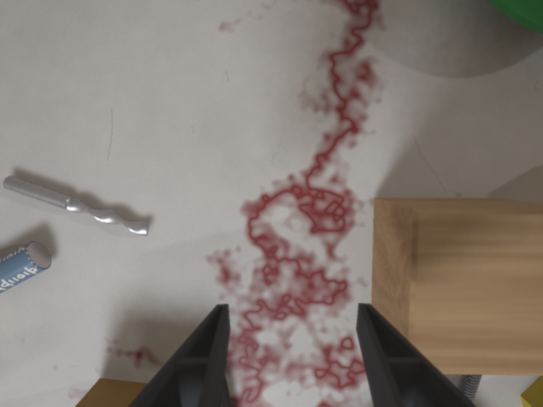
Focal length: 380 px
Query: What's the as-the-crow-flies distance from pixel <430, 148> to the cube at pixel <462, 280>? Reply in plain English.
Result: About 71mm, straight-line.
Query: Let me check the distance from pixel <155, 130> to pixel <440, 164>. Reply in plain English.
Result: My estimate is 129mm.
Query: Say whether pixel <440, 164> sits closer to the lens than the cube at pixel <462, 280> does.
Result: no
